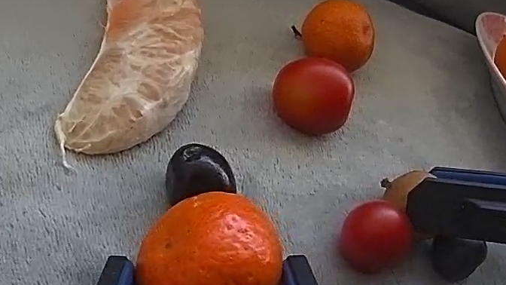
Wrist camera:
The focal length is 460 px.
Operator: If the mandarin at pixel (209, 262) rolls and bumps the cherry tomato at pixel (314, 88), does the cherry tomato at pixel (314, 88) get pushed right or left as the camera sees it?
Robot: right
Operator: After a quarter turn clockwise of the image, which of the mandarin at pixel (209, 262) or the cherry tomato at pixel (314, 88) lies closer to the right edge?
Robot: the cherry tomato
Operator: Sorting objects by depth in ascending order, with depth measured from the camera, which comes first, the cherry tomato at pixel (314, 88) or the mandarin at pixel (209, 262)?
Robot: the mandarin
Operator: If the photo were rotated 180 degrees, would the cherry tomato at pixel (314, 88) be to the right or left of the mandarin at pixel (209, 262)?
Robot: left
